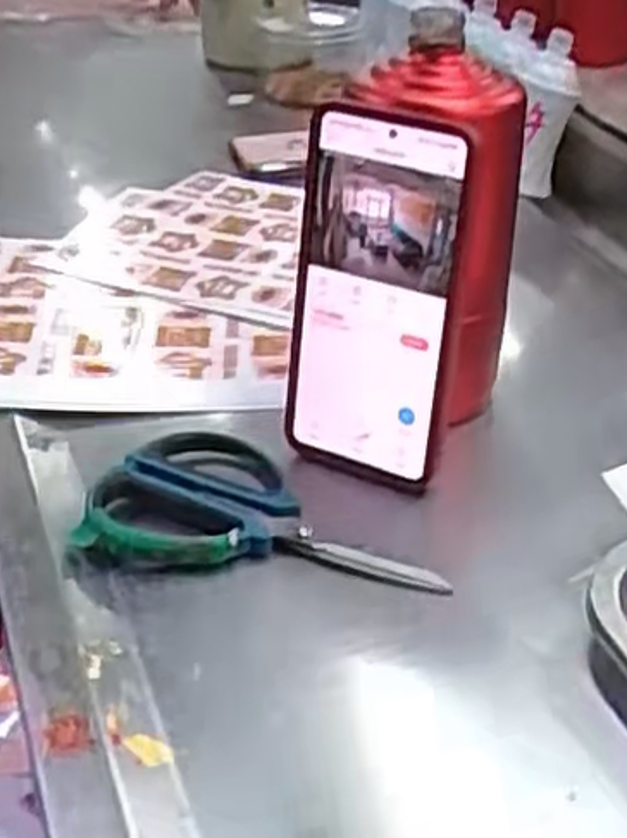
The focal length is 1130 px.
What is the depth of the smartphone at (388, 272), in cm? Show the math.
Edges: (393, 115), (353, 472)
Physical span parallel to the image plane ≈ 16.6 cm
Span in the image = √((393 − 353)² + (472 − 115)²) = 359 px
Depth = focal length × physical span ÷ span in the image = 1130 × 16.6 ÷ 359 = 52.3 cm
